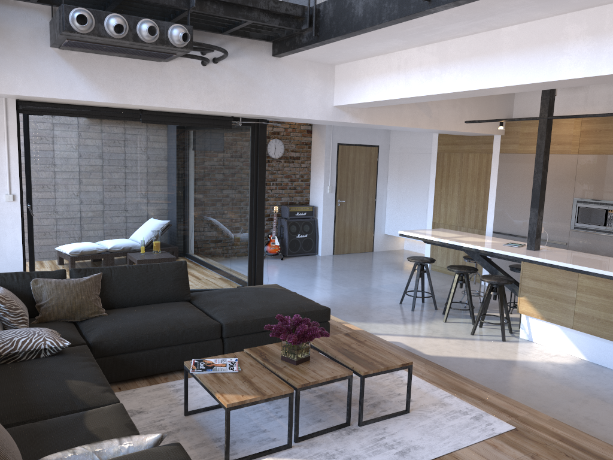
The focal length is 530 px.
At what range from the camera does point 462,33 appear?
14.2ft

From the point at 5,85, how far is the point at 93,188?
1653 millimetres

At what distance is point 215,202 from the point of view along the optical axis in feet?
20.4

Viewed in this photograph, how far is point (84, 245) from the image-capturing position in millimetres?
5900

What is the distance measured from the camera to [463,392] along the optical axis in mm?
3800

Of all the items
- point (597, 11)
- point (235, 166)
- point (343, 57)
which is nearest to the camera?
point (597, 11)

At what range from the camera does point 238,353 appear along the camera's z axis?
3430mm

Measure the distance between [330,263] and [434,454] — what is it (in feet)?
21.4

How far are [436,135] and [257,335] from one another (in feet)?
19.0

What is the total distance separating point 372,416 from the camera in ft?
11.1

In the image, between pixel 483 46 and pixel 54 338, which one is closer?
pixel 54 338

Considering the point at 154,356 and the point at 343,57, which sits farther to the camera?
the point at 343,57

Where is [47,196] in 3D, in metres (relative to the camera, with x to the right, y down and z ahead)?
(-2.79, -0.45, 5.73)

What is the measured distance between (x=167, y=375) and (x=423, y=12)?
126 inches

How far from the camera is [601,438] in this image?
143 inches

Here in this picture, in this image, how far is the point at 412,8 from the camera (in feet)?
12.5

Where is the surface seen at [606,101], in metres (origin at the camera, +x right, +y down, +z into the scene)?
(3.72, -1.69, 6.58)

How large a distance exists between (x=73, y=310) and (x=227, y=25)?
2960 millimetres

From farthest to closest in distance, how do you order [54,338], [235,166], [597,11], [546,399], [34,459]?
[235,166], [546,399], [597,11], [54,338], [34,459]

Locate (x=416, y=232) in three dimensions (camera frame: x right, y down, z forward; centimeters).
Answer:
(145, -8, 702)

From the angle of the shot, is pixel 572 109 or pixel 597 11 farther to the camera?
pixel 572 109

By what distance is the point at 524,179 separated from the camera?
24.4 ft

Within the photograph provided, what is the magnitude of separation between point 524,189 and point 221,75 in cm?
456
